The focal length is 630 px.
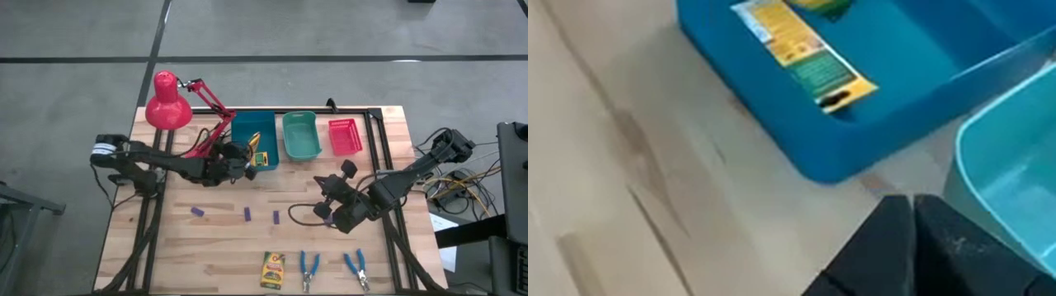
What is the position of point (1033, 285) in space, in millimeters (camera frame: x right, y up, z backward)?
(28, -16, -71)

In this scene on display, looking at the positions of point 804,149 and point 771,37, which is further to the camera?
point 771,37

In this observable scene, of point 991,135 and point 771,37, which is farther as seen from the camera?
point 771,37

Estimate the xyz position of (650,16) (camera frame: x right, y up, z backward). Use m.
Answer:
(-0.095, 0.090, -0.441)

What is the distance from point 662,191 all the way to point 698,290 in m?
0.06

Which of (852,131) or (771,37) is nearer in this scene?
(852,131)

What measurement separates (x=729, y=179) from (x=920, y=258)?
0.28 metres

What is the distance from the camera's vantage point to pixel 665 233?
0.34m

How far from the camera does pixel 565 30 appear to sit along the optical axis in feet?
1.38

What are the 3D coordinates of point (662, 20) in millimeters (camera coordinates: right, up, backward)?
(-87, 88, -440)

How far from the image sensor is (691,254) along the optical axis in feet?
1.10

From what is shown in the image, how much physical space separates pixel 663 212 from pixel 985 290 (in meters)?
0.29

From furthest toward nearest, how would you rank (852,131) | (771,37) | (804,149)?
(771,37), (804,149), (852,131)

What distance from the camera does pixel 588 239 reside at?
332mm

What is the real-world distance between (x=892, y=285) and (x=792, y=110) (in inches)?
10.96

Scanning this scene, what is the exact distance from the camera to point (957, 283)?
78 millimetres

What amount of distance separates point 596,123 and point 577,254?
0.278 feet

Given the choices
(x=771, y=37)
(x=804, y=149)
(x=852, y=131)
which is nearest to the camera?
(x=852, y=131)

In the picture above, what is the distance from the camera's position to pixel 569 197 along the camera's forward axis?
34.6cm

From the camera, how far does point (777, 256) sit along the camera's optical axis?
343 millimetres

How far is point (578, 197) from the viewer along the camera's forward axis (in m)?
0.35

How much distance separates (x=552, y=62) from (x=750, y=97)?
124 mm

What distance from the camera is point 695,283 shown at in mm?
327
